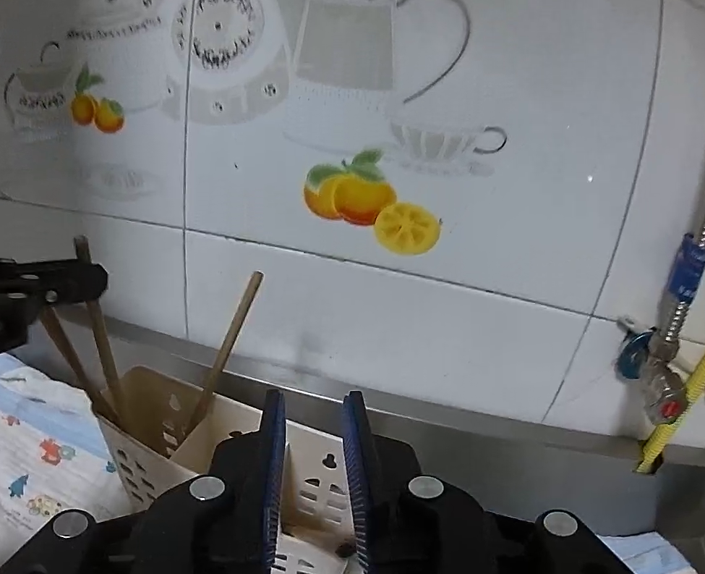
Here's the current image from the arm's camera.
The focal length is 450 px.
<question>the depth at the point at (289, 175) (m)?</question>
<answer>Approx. 0.310 metres.</answer>
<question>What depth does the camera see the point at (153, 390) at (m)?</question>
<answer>Approx. 0.305 metres.</answer>
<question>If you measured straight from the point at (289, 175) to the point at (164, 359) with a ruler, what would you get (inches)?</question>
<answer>Approx. 7.9 inches.</answer>
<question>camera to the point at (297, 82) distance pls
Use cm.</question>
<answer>Approx. 28.1 centimetres.</answer>
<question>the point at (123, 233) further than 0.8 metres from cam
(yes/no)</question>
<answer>No.</answer>
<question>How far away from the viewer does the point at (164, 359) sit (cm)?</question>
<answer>Approx. 37.3 centimetres.</answer>
